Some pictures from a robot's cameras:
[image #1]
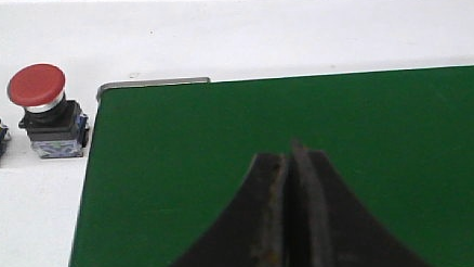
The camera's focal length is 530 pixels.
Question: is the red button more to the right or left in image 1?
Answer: left

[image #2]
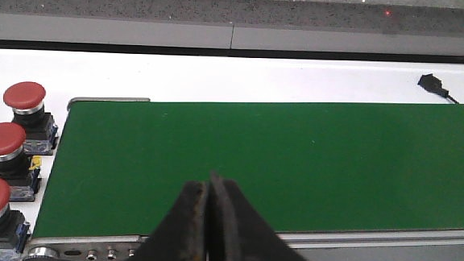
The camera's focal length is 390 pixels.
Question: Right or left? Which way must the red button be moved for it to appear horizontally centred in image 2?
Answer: right

